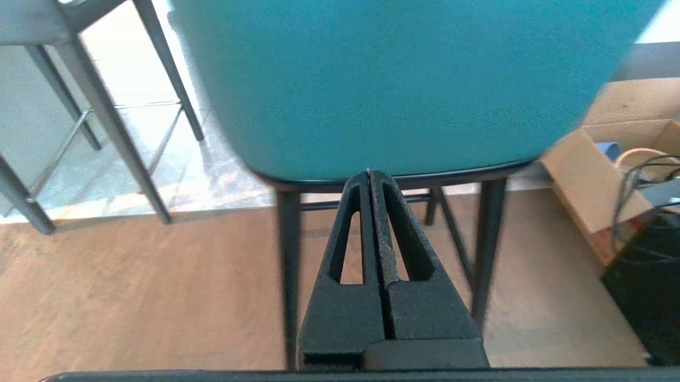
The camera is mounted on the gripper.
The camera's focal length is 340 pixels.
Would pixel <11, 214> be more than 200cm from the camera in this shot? no
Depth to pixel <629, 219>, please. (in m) I'd say 0.754m.
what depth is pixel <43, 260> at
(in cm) Somewhere near 93.5cm.
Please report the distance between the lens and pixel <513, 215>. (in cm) Maybe 99.7cm.
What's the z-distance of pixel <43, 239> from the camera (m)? Depth: 0.989m.
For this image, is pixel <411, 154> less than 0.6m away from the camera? yes
